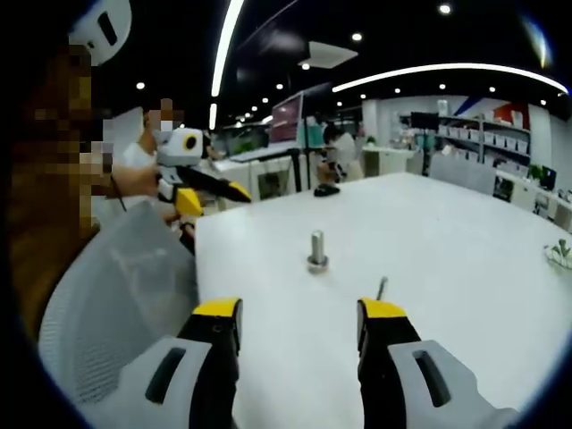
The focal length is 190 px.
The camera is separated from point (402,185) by 0.770 m.
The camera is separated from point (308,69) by 2.975 m.
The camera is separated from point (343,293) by 0.249 m.
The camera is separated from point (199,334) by 0.064 m.
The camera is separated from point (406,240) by 0.353 m.
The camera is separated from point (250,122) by 4.189 m.
